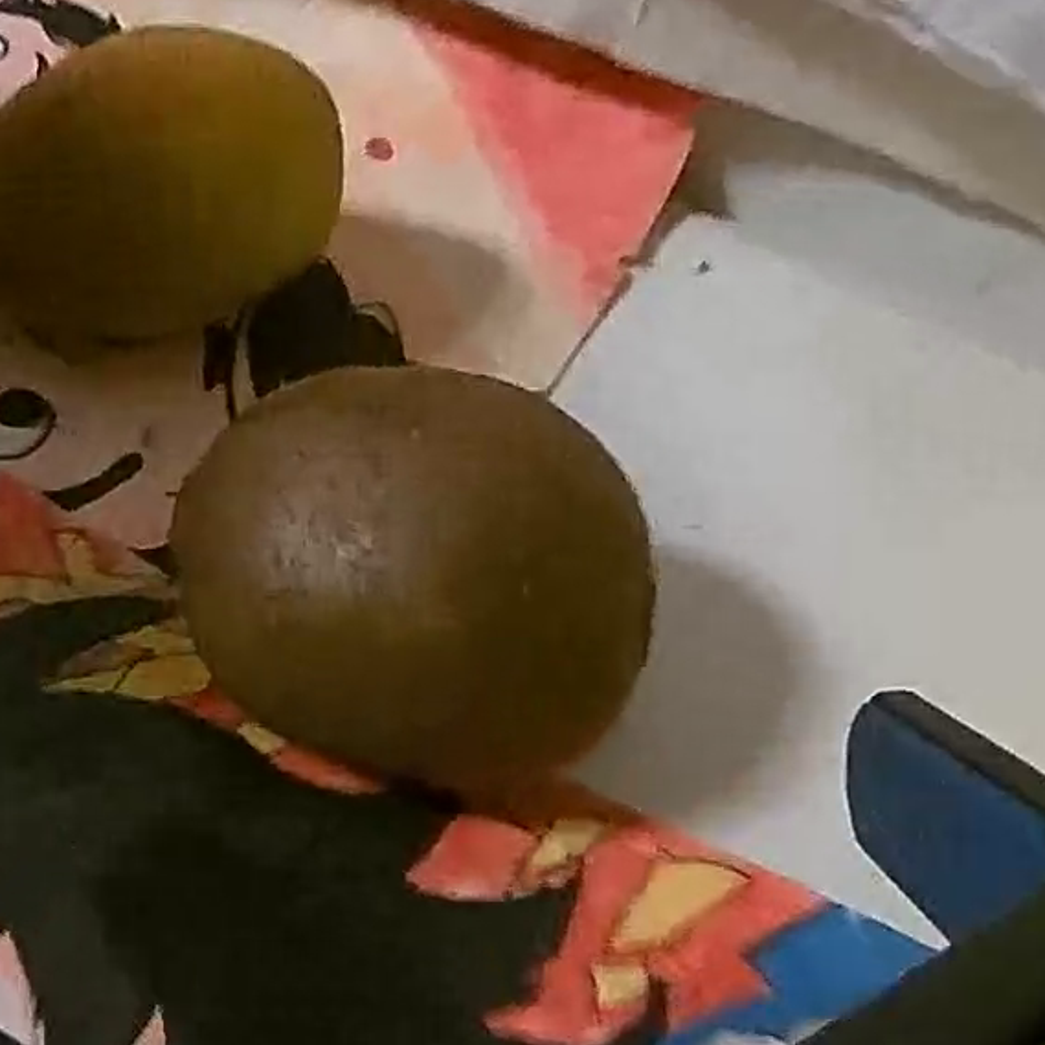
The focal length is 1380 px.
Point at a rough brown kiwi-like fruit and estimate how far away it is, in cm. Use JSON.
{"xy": [414, 564], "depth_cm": 16.5}
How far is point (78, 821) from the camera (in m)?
0.172
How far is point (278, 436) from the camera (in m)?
0.178
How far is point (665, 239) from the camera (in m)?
0.285
